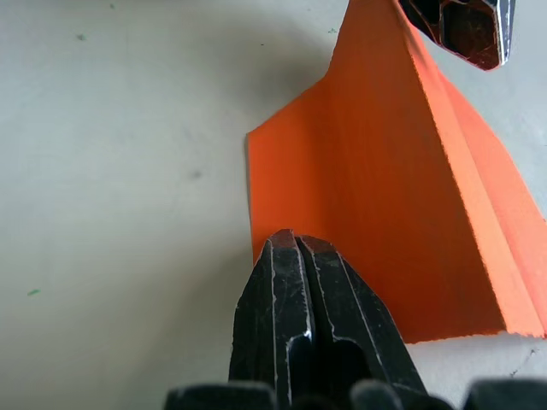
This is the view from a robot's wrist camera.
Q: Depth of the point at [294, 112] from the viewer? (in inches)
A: The camera is 5 in from the point at [294, 112].
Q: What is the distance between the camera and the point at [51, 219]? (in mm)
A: About 101 mm.
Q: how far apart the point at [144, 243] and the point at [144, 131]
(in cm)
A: Roughly 5 cm.
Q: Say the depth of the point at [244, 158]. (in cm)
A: Roughly 13 cm from the viewpoint.
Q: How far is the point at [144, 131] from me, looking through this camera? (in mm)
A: 125 mm, roughly.
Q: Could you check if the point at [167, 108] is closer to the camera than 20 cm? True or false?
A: true
